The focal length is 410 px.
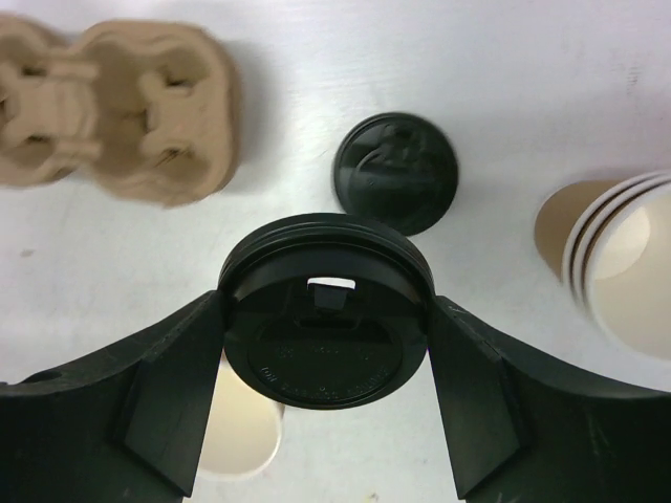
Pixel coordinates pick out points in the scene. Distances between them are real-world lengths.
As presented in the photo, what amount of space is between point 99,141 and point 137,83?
4.9 centimetres

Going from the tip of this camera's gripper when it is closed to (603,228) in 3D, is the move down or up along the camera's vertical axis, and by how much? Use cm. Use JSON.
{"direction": "up", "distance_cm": 2.9}

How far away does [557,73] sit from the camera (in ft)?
0.891

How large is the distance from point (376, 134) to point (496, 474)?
0.231 metres

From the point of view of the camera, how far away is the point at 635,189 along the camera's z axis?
7.44 inches

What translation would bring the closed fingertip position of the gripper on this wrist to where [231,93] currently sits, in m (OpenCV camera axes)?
(-0.057, -0.110, 0.091)

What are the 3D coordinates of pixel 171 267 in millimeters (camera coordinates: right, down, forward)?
(-135, 15, 343)

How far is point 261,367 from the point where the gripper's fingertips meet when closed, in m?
0.037

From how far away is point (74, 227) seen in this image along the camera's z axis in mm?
344

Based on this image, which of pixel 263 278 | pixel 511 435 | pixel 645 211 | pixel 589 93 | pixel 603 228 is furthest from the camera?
pixel 589 93

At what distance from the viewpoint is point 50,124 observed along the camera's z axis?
0.842 ft

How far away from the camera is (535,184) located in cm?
29.1

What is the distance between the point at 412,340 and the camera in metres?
0.146

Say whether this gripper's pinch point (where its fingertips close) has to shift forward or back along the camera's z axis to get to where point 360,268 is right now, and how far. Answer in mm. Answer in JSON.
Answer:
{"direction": "back", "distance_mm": 21}

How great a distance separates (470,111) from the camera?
0.284 metres

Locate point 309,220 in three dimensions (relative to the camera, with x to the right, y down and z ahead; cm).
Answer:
(-0.8, -1.0, 13.7)

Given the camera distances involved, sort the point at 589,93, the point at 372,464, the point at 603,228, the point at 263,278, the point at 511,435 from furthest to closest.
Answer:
the point at 372,464
the point at 589,93
the point at 603,228
the point at 263,278
the point at 511,435

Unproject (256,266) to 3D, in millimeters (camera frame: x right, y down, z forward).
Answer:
(-25, 5, 135)

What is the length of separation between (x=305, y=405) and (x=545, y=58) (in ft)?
0.865

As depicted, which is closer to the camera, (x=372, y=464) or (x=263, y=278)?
(x=263, y=278)

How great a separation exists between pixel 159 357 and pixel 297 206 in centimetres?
23.4

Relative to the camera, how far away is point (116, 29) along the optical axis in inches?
9.35

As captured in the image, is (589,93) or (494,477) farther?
(589,93)

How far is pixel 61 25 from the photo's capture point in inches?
11.93

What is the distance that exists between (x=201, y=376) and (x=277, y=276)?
0.120ft

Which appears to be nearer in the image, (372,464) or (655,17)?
(655,17)

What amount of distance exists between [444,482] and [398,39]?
36.4 centimetres
